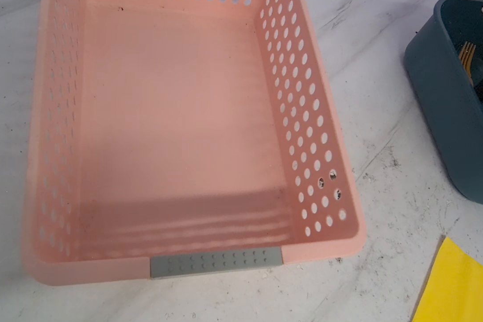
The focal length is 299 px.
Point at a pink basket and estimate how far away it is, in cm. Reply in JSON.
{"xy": [181, 115], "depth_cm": 29.7}
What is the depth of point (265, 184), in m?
0.29
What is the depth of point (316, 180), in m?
0.25
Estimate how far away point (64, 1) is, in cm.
23.9
